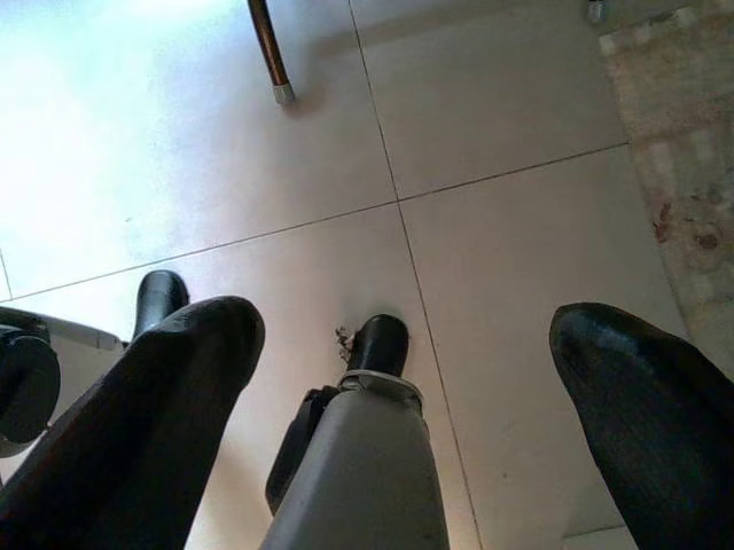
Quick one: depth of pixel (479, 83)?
Roughly 616 millimetres
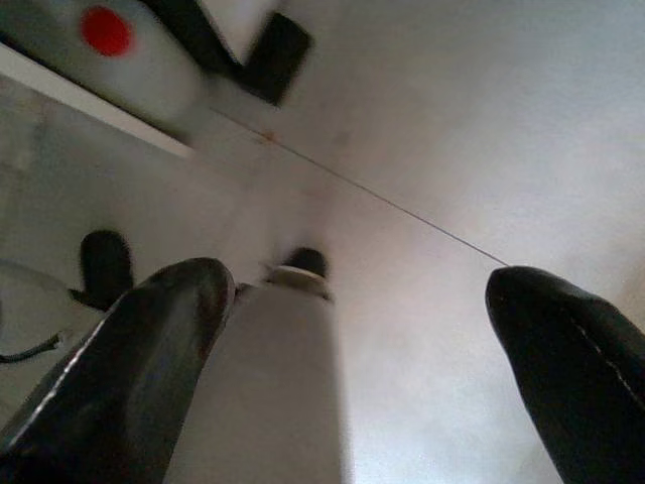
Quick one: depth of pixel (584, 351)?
Roughly 67 millimetres
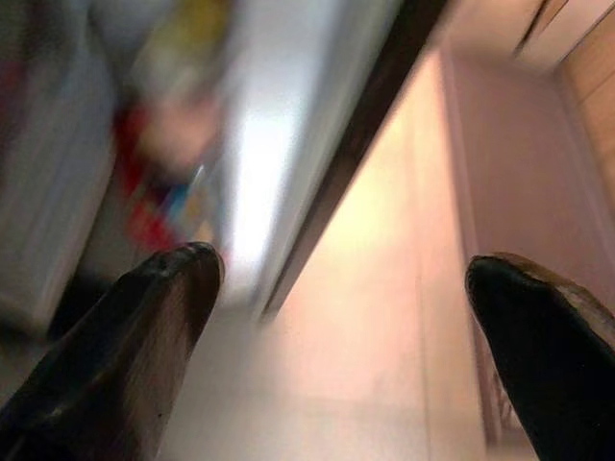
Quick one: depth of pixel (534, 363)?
Roughly 75 millimetres
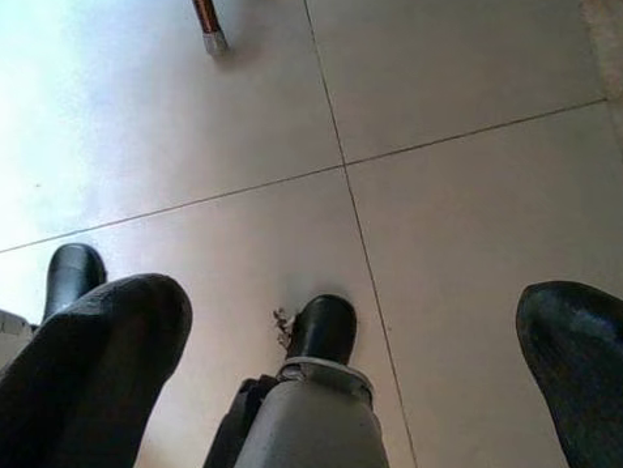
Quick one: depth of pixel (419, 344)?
Roughly 621 millimetres
